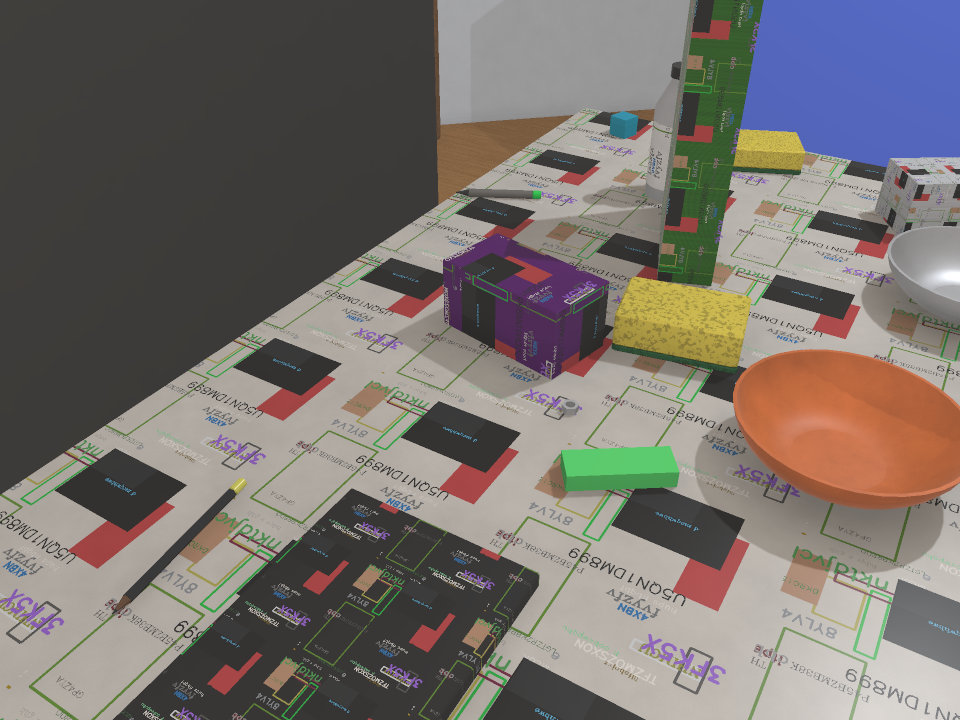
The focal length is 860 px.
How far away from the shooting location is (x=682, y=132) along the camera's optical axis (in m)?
0.817

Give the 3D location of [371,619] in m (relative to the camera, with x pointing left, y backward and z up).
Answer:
(0.068, -0.539, -0.163)

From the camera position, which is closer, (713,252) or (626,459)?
(626,459)

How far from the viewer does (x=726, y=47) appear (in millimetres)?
766

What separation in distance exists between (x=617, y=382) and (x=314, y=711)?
0.394 metres

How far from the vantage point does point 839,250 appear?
96.9 centimetres

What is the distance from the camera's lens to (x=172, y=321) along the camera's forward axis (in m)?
1.135

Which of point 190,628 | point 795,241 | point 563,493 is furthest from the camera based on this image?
point 795,241

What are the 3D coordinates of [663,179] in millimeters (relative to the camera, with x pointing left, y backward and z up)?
(-225, -1055, 221)

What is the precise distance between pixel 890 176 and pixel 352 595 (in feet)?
2.677

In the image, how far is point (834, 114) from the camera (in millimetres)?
1910

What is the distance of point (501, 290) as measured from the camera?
0.762m

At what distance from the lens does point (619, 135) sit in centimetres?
124.7

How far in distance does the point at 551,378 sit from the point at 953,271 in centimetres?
47.4

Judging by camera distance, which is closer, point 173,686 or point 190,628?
point 173,686

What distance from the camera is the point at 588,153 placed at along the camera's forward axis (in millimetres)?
1200

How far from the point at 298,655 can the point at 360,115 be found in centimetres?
99.9
